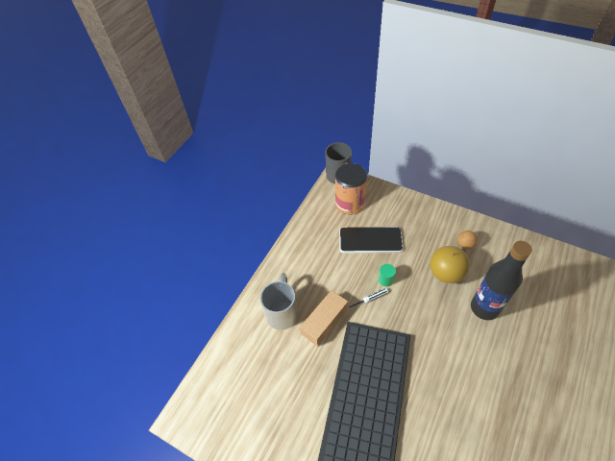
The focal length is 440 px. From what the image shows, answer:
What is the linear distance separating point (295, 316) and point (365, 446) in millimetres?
276

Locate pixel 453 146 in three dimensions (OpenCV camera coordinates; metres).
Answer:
(0.458, -0.265, 1.398)

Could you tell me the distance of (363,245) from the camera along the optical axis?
1.031m

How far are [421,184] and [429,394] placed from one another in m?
0.911

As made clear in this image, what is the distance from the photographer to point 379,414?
0.811 meters

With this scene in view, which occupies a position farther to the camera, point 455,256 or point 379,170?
point 379,170

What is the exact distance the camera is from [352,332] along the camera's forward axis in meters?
0.902

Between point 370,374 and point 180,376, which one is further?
point 180,376

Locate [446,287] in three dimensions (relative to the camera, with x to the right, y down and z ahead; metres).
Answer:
(0.302, 0.124, 0.967)

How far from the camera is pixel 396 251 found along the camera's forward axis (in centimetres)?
101.8

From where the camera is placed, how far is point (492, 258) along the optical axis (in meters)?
1.002

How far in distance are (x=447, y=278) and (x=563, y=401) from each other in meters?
0.303

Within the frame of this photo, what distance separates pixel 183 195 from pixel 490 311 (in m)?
1.636

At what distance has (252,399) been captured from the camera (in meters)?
0.855

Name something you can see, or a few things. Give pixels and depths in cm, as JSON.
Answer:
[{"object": "box", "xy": [324, 318], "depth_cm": 90.0}, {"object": "mug", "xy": [280, 301], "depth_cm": 96.6}, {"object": "ball", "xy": [467, 239], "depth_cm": 98.9}]

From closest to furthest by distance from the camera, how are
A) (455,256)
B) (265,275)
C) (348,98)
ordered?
(455,256) < (265,275) < (348,98)

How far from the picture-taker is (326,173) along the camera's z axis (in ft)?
3.794

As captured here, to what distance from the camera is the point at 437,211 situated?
1085 mm
